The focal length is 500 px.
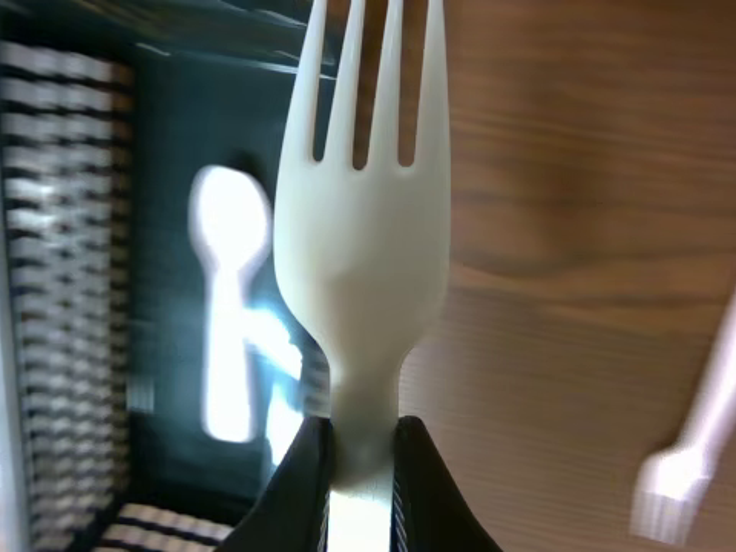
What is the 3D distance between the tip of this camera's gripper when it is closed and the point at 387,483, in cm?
0.8

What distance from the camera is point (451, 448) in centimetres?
28.5

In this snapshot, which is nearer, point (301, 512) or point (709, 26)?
point (301, 512)

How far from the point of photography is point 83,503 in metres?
0.260

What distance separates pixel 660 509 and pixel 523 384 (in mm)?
109

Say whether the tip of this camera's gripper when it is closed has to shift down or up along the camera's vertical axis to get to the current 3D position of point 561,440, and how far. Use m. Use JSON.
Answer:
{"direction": "down", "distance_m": 0.056}

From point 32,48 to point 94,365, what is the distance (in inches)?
5.81

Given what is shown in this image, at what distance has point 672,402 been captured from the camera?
0.259 m

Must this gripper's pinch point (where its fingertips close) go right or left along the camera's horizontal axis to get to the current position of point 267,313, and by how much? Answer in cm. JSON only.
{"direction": "left", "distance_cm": 5.3}

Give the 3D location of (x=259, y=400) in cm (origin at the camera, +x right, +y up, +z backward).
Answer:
(-6.2, -7.2, -28.6)

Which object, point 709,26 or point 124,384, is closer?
point 709,26

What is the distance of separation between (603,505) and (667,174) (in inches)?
7.31

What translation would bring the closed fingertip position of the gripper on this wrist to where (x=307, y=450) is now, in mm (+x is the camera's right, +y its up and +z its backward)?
(-8, 6, 14)

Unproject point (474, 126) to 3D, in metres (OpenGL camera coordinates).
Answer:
(0.049, 0.069, -0.230)

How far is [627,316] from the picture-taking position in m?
0.248

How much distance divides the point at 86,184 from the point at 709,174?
27.6 cm

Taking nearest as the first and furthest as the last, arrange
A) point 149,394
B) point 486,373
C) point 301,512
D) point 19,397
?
point 301,512
point 19,397
point 486,373
point 149,394

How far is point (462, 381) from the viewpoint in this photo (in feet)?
0.889

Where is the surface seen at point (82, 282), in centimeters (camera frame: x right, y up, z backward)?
(-13.1, -0.3, -22.5)

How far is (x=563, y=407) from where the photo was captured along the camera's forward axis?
0.268m

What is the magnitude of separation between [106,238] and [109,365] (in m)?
0.071

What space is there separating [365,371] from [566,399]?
0.206m

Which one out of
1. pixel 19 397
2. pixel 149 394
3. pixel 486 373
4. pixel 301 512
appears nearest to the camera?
pixel 301 512

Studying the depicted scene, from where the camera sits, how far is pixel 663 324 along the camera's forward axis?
0.247 metres

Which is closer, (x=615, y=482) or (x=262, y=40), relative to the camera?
(x=262, y=40)

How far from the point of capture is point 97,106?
21.1 cm

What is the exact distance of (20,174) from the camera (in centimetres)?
18.0
